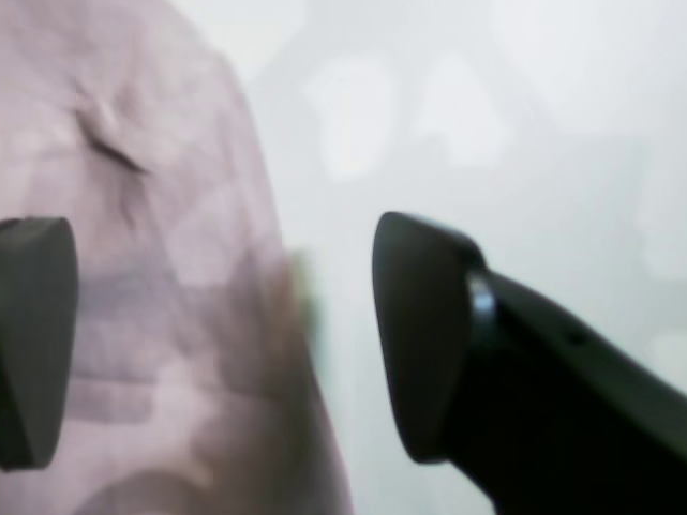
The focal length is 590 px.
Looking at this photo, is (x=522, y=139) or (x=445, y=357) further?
(x=522, y=139)

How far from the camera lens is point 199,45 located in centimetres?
12.5

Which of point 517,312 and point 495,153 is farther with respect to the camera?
point 495,153

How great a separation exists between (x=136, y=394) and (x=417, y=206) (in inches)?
3.09

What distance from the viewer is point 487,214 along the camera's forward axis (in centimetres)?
14.5

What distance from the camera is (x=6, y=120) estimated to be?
0.117 meters

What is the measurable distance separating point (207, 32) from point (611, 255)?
106 mm

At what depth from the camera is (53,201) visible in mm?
122

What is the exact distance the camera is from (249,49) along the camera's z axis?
5.06 inches

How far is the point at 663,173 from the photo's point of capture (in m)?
0.152

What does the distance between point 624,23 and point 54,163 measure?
0.423 ft

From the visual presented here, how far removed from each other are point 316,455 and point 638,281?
86 mm

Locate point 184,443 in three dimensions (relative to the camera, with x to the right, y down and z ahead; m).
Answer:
(-0.038, 0.044, 0.134)

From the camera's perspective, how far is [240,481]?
0.453 ft

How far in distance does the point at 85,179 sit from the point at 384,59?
7.1 cm

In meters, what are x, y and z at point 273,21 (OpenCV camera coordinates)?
(-0.016, -0.051, 0.129)

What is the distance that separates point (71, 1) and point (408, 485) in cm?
13.9

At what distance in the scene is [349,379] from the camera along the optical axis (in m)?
0.144

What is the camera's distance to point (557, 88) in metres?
0.144

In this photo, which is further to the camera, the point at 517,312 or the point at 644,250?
the point at 644,250

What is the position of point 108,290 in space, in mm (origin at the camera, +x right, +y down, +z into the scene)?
(-53, 7, 125)
